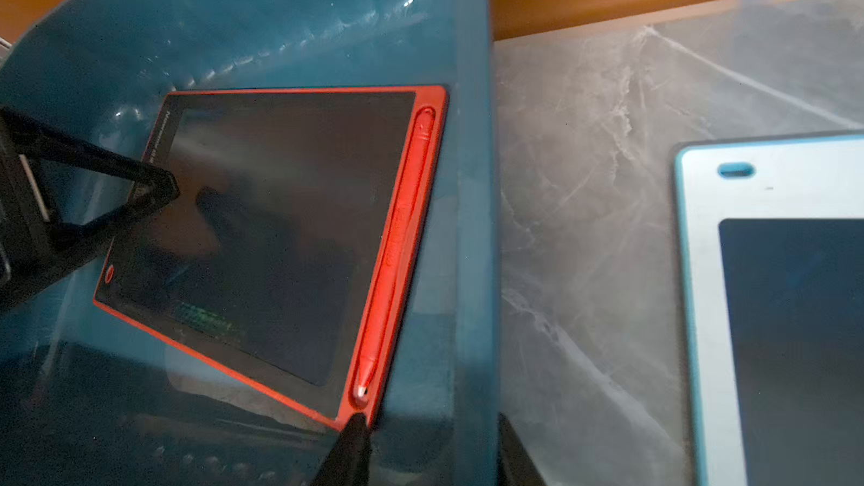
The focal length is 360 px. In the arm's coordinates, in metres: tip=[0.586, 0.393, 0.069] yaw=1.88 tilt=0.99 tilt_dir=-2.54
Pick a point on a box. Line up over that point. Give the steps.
Box: pixel (257, 4)
Going straight down, the gripper lands at: (484, 431)
Gap right in the image: about -0.093 m
Gap up in the image: about 0.187 m
Image right, in the arm's axes = (cos(yaw), sin(yaw)) = (cos(1.88), sin(1.88)) = (-0.304, 0.953)
Image up, in the arm's axes = (-sin(yaw), cos(yaw)) = (-0.953, -0.304)
Move = gap right * image right + gap up * image up = -0.093 * (-0.304, 0.953) + 0.187 * (-0.953, -0.304) = (-0.150, -0.145) m
Goal = tip + move = (0.586, 0.393) + (-0.150, -0.145) = (0.436, 0.248) m
Distance to move = sqrt((-0.150)^2 + (-0.145)^2) = 0.209 m
Lined up before the move (within 0.02 m)? 0.209 >= 0.02, so no
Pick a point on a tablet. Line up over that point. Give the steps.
Tablet: pixel (268, 222)
Going straight down, the gripper lands at: (484, 431)
Gap right in the image: about -0.097 m
Gap up in the image: about 0.084 m
Image right, in the arm's axes = (cos(yaw), sin(yaw)) = (cos(1.88), sin(1.88)) = (-0.304, 0.953)
Image up, in the arm's axes = (-sin(yaw), cos(yaw)) = (-0.953, -0.304)
Move = gap right * image right + gap up * image up = -0.097 * (-0.304, 0.953) + 0.084 * (-0.953, -0.304) = (-0.051, -0.118) m
Goal = tip + move = (0.586, 0.393) + (-0.051, -0.118) = (0.535, 0.275) m
Distance to move = sqrt((-0.051)^2 + (-0.118)^2) = 0.129 m
Lined up before the move (within 0.02 m)? 0.129 >= 0.02, so no
